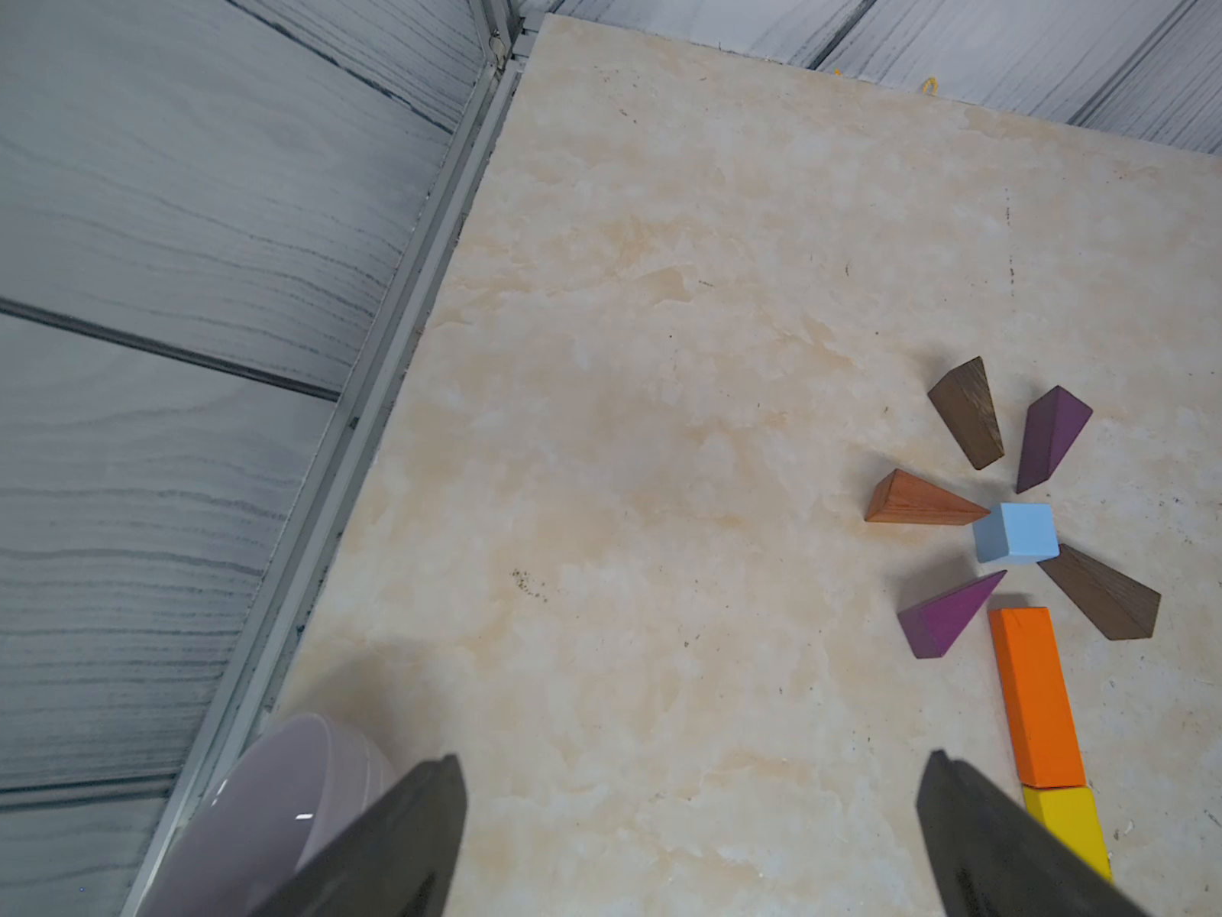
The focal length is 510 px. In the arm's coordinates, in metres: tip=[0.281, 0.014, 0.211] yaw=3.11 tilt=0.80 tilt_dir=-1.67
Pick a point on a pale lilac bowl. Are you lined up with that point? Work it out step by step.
Pale lilac bowl: pixel (284, 801)
Spot straight below the gripper: (656, 709)
Gap right in the image ≈ -0.183 m
Gap up in the image ≈ -0.037 m
Image right, in the arm's axes = (cos(yaw), sin(yaw)) = (cos(3.11), sin(3.11)) = (-1.000, 0.032)
Image up, in the arm's axes = (-sin(yaw), cos(yaw)) = (-0.032, -1.000)
Move = gap right × image right + gap up × image up = -0.183 × (-1.000, 0.032) + (-0.037) × (-0.032, -1.000) = (0.184, 0.031) m
Target = tip + move = (0.281, 0.014) + (0.184, 0.031) = (0.465, 0.045) m
Distance to move = √(0.184² + 0.031²) = 0.187 m
Lined up (within 0.02 m)? 0.187 ≥ 0.02, so no
